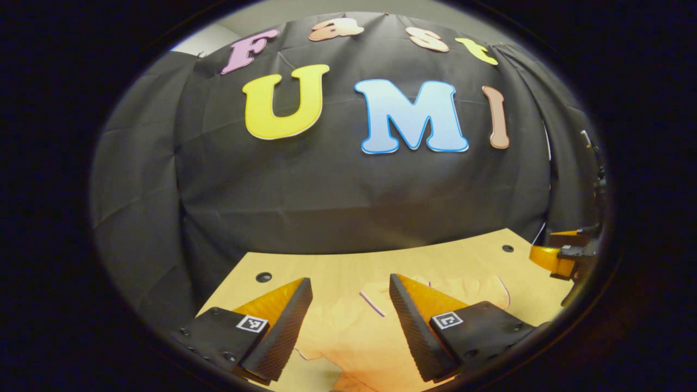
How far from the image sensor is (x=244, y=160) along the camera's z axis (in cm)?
54.9

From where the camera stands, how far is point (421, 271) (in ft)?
1.521

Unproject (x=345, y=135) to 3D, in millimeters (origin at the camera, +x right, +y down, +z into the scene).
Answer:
(-7, -237, 527)

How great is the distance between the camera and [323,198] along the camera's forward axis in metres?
0.589

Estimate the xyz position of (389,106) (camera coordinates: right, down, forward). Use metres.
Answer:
(0.135, -0.346, 0.485)

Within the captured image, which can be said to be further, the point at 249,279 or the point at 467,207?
the point at 467,207

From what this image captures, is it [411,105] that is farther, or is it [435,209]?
[435,209]

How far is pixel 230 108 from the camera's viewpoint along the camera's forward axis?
18.95 inches

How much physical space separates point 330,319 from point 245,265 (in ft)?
1.339

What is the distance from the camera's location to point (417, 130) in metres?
0.505

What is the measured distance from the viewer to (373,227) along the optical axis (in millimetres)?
613

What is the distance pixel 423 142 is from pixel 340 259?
1.784 feet

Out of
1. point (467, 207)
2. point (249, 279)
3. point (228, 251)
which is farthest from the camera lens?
point (228, 251)

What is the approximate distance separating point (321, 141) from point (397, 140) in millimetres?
247

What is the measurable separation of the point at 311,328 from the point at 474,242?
65.3cm

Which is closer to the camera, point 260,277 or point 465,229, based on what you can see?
point 260,277

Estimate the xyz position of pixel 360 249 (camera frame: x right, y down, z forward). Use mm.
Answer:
(47, 214, 638)

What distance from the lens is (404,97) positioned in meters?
0.471

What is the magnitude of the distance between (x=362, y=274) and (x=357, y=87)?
0.684 metres

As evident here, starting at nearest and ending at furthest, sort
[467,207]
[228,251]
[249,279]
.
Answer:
[249,279]
[467,207]
[228,251]

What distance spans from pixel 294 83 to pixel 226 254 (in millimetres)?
904

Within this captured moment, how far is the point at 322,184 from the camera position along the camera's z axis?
1.890 feet

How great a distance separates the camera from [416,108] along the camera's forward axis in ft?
1.578
